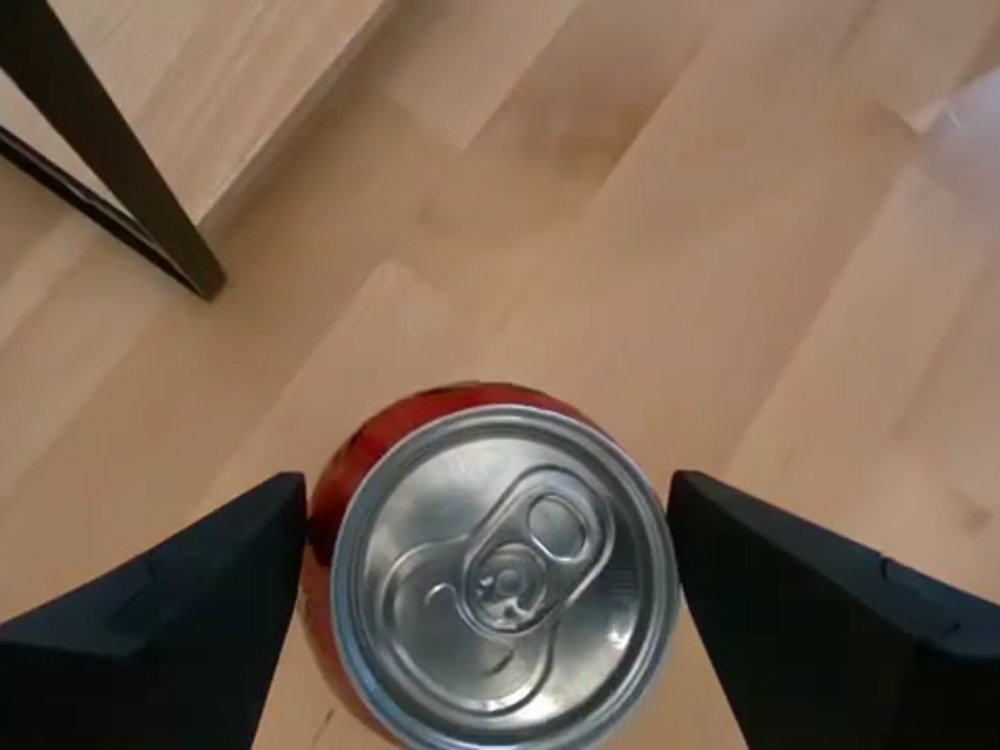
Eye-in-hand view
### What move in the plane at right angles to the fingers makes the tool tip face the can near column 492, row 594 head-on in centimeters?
Right by 0.1 cm, then down by 0.7 cm.

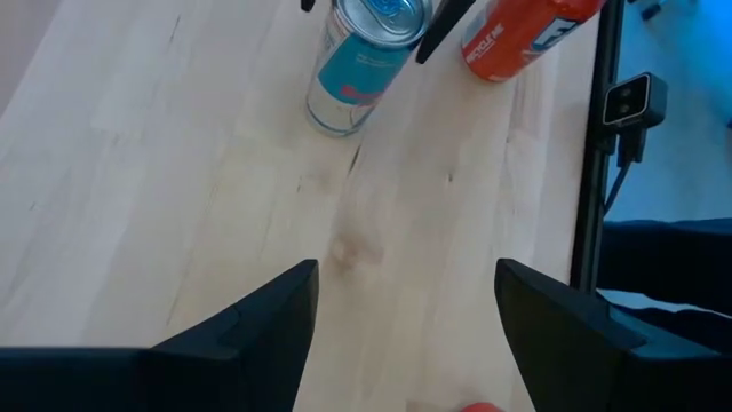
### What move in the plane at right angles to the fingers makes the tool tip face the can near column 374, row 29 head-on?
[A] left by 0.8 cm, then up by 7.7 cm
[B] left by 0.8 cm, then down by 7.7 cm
A

